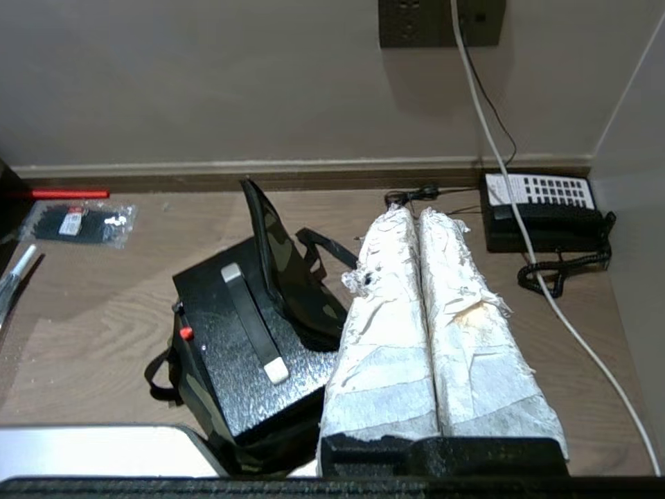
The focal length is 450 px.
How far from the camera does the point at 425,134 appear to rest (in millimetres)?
807

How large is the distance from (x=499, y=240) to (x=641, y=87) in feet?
1.061

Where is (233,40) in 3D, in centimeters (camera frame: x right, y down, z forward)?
(-14.6, -31.1, 68.4)

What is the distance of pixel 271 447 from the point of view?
58.5 cm

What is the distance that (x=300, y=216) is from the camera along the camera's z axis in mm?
912

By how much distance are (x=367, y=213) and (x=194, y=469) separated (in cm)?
57.2

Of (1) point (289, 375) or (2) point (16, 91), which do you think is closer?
(1) point (289, 375)

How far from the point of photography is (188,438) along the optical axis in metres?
0.464

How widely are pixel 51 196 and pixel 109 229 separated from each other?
0.169 meters

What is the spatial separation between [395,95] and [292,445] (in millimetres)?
562

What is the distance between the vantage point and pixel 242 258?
68.6 cm

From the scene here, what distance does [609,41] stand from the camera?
621 millimetres

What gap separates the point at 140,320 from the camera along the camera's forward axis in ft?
2.742

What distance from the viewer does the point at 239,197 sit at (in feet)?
3.142

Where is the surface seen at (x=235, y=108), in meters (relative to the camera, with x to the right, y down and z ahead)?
(-0.164, -0.244, 0.794)

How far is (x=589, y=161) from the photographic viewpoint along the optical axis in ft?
2.676

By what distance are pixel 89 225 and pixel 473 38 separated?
0.813 meters

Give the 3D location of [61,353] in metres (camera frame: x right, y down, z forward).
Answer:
(-0.466, 0.181, 0.821)

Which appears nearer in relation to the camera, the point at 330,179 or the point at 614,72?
the point at 614,72

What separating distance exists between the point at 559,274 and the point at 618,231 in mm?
122

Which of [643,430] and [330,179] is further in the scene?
[330,179]
